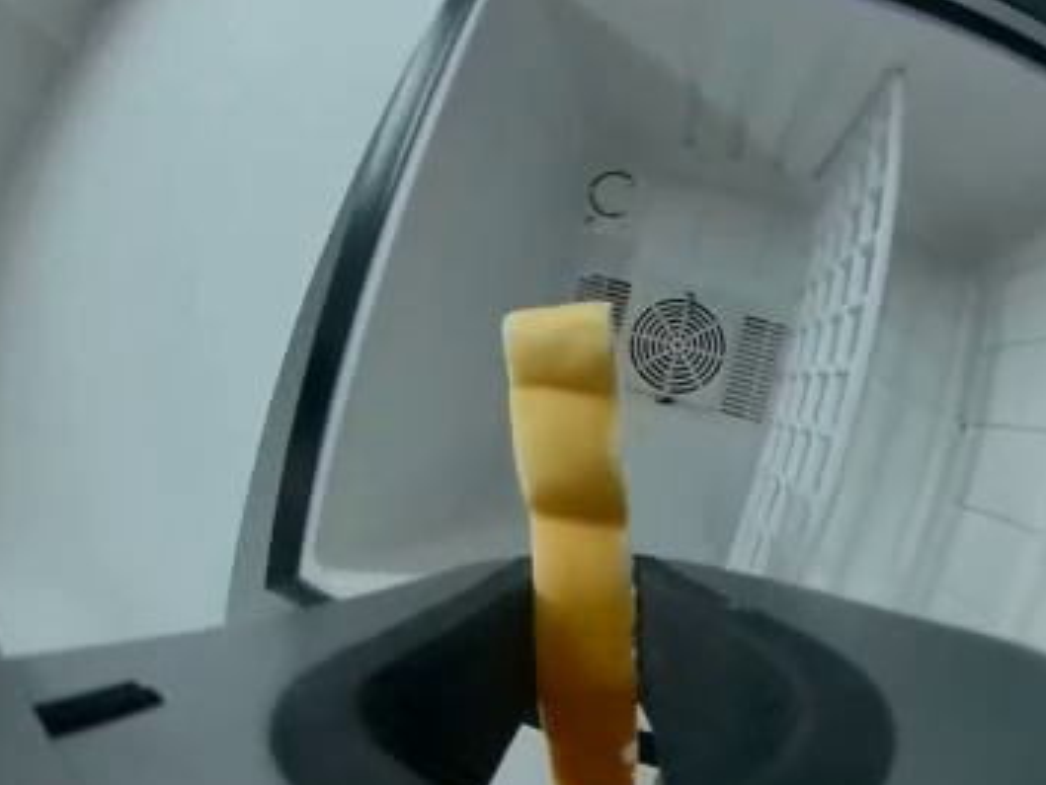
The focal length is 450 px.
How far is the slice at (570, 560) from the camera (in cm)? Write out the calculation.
Real size ≈ 2.3 cm
Endpoints: (531, 563), (629, 556)
Size in pixels = √((629 - 531)² + (563 - 556)²) = 98 px
Depth = focal length × real size / size in pixels = 450 × 2.3 / 98 = 10.6 cm
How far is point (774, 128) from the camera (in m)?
0.298
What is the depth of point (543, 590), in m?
0.096
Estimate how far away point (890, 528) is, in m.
0.335
